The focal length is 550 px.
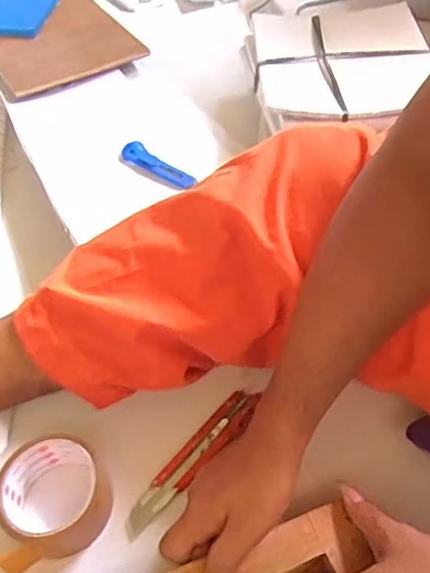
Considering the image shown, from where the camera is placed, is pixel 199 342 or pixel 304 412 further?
pixel 199 342

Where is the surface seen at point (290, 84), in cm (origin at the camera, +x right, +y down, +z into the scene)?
(10.8, -28.8, 78.8)

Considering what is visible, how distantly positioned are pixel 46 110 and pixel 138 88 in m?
0.149

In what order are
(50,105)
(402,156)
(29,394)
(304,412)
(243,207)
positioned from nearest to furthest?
(402,156) < (304,412) < (243,207) < (29,394) < (50,105)

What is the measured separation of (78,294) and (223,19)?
72.4cm

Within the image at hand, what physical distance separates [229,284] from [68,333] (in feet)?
0.502

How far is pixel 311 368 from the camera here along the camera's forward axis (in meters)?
0.407

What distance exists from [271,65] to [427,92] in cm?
45.2

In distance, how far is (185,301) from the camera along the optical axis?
18.94 inches

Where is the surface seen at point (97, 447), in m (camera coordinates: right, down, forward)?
(-0.115, 0.158, 0.539)

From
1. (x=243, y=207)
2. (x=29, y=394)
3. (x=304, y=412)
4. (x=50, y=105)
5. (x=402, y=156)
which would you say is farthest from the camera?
(x=50, y=105)

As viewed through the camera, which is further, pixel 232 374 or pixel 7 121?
pixel 7 121

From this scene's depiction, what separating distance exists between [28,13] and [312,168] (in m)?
0.738

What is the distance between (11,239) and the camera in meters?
0.773

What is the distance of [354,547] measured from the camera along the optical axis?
42.5cm

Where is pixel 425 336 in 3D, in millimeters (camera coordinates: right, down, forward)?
(169, 40, 440)

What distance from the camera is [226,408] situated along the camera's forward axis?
0.535m

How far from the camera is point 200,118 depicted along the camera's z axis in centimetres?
94.0

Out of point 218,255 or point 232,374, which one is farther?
point 232,374

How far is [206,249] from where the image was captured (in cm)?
47.8

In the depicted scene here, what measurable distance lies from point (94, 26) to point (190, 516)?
2.631ft

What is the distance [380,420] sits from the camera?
0.511 metres

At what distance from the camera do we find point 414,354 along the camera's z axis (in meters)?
0.453
